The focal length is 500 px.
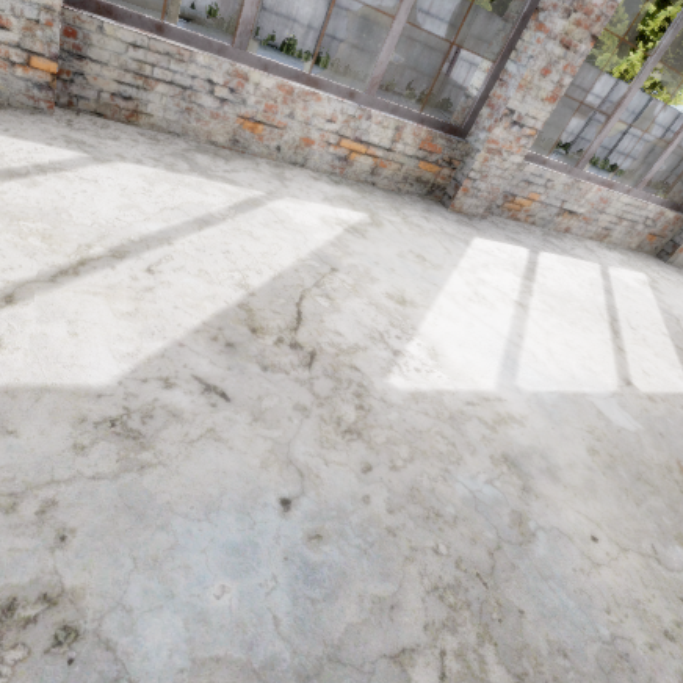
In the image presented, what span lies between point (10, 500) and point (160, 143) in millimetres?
3285

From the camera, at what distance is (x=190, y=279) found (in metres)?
2.73

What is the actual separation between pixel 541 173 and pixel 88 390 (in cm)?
575

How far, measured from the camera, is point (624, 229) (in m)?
7.35

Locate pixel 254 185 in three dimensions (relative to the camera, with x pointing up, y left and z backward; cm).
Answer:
(129, 72, -407)

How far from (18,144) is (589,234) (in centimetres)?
687

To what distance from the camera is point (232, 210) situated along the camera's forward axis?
357 cm

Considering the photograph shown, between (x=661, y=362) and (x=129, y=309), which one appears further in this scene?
(x=661, y=362)

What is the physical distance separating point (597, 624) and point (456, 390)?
49.5 inches

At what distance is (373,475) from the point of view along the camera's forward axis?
2.18 m

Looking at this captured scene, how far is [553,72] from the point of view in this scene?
4.92 m

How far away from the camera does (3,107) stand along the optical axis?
134 inches

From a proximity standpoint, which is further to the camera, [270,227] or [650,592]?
[270,227]

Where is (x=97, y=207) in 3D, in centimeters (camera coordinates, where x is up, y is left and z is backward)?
(80, 146, -291)

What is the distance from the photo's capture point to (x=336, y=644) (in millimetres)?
1585

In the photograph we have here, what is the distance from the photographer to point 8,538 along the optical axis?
1.43 metres

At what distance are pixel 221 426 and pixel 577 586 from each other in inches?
64.0

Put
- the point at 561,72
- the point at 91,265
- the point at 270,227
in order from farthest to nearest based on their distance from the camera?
1. the point at 561,72
2. the point at 270,227
3. the point at 91,265

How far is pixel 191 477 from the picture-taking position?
1.82m

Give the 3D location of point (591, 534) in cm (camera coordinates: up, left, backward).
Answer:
(-91, -118, -245)

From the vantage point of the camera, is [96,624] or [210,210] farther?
[210,210]

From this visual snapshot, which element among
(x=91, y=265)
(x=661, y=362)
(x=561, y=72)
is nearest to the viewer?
(x=91, y=265)

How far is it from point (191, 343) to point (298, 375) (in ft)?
1.75
